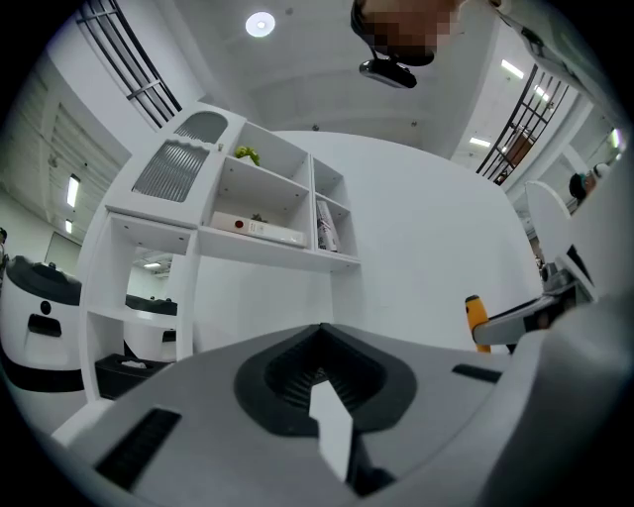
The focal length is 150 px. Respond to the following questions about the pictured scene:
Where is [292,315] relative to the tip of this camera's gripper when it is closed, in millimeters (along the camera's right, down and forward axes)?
(-160, 330, 789)

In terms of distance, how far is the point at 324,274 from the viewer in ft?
3.139

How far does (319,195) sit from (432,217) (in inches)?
36.15

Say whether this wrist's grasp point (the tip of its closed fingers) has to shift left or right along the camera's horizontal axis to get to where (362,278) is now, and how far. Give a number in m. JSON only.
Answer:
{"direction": "right", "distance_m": 0.208}

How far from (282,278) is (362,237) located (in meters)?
0.610

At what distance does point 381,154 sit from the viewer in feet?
4.167

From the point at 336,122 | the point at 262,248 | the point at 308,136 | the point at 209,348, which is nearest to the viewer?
the point at 262,248

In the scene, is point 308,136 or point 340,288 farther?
point 308,136

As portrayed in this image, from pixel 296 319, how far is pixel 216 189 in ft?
2.662

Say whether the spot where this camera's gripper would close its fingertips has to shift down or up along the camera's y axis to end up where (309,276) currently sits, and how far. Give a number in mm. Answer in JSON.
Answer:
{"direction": "down", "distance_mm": 91}

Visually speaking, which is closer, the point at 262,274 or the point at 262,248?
the point at 262,248

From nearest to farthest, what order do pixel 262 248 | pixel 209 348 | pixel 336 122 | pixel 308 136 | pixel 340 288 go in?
pixel 262 248, pixel 340 288, pixel 209 348, pixel 308 136, pixel 336 122

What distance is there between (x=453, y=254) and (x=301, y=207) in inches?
42.22

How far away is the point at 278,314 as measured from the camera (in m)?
0.910

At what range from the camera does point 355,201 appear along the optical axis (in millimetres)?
1106

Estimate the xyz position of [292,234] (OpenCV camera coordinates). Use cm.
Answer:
(-8.3, -7.1, 50.4)

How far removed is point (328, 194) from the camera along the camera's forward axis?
98.6 cm

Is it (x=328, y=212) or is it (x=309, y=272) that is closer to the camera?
(x=328, y=212)

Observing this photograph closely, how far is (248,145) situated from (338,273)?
0.845 m

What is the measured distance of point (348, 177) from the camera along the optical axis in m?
1.203

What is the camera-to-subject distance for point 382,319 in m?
0.789

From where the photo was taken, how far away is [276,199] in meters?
0.676

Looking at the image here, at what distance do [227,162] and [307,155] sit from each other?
452 mm

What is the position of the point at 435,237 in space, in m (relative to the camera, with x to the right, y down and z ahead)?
(0.853, -0.128, 0.907)

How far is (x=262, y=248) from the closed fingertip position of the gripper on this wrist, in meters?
0.414

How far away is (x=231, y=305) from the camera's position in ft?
3.153

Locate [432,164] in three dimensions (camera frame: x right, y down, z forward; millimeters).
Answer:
(1186, -927, 1168)
